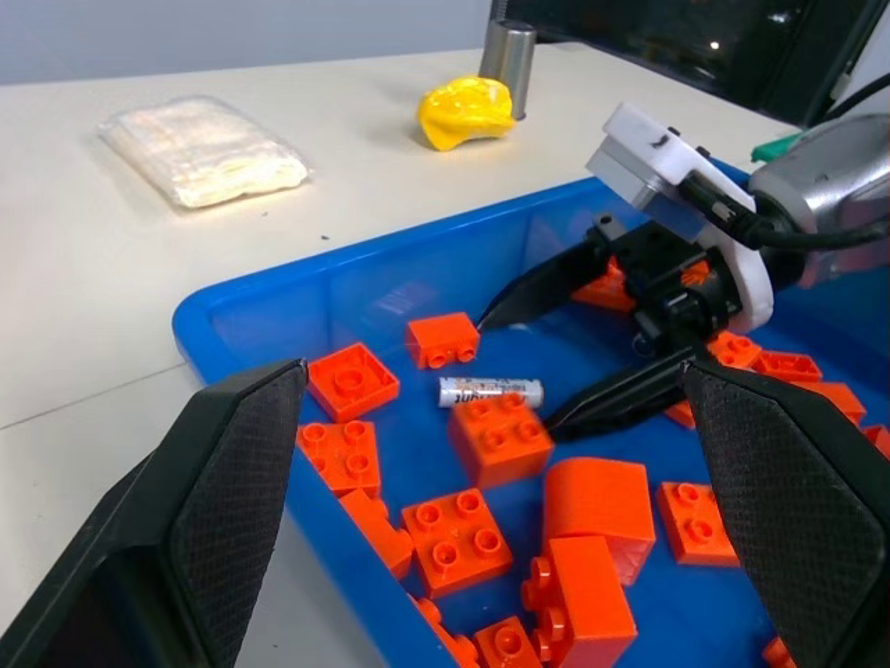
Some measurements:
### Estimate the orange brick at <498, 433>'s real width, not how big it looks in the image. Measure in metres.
0.033 metres or so.

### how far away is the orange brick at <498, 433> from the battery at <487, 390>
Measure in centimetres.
Best guess: 2.8 centimetres.

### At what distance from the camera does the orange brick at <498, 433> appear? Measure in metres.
About 0.206 metres.

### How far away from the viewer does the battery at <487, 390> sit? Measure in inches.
The camera is 9.1 inches from the battery at <487, 390>.

